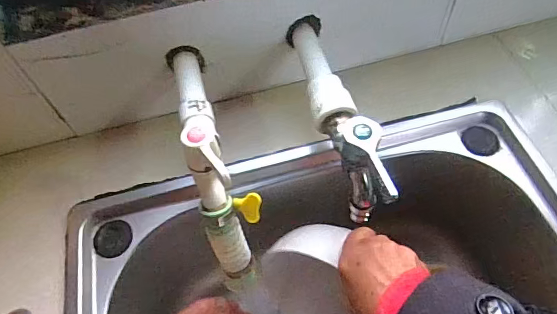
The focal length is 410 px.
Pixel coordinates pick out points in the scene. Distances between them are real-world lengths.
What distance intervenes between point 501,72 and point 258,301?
1.347 feet

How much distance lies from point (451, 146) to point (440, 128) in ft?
0.076

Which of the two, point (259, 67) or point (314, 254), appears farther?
point (259, 67)

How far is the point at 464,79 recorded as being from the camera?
54.0 centimetres

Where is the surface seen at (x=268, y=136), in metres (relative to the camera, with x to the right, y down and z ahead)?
(-0.012, -0.024, 0.472)

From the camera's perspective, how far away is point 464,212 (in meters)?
0.499

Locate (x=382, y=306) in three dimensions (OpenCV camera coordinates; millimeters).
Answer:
(79, 114, 313)

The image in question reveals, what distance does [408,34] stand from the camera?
0.476 meters

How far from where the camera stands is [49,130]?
18.43 inches

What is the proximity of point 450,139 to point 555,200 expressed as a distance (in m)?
0.112

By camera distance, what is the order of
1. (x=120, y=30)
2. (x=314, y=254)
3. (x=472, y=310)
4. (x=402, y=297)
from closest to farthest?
(x=472, y=310) → (x=402, y=297) → (x=314, y=254) → (x=120, y=30)

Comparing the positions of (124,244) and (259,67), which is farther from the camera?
(259,67)

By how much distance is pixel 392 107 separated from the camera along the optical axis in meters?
0.559

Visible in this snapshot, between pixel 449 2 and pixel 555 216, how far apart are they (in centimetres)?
24.8

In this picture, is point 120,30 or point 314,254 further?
point 120,30

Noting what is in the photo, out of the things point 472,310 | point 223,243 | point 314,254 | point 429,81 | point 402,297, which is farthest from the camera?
point 429,81

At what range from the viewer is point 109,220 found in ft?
1.389

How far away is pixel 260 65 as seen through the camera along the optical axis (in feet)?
1.583

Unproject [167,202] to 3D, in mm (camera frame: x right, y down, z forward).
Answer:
(-117, 48, 434)

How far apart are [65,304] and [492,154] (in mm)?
446

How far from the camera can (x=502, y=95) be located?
51.8cm

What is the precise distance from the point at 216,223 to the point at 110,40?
0.251m

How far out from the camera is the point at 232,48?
1.570 feet
